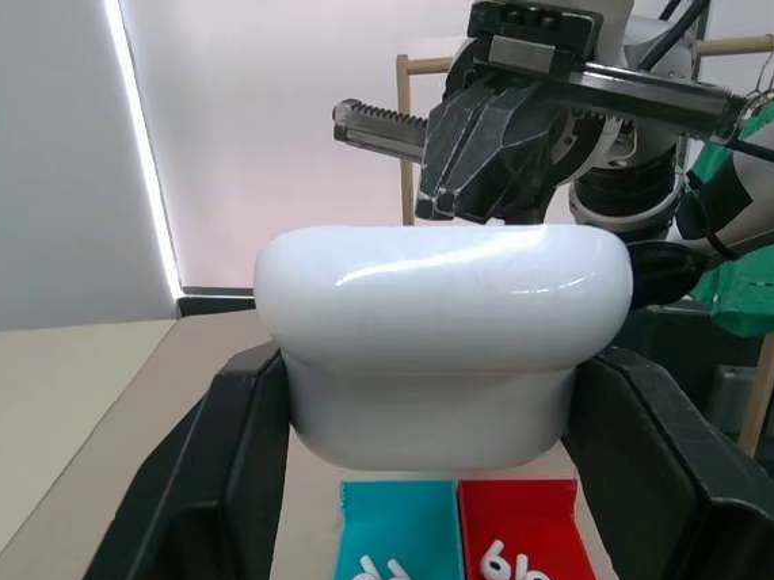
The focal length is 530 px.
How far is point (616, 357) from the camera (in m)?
0.09
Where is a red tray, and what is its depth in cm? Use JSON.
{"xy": [488, 507], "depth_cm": 32.6}
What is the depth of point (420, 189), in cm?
10.7
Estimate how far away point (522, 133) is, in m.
0.12
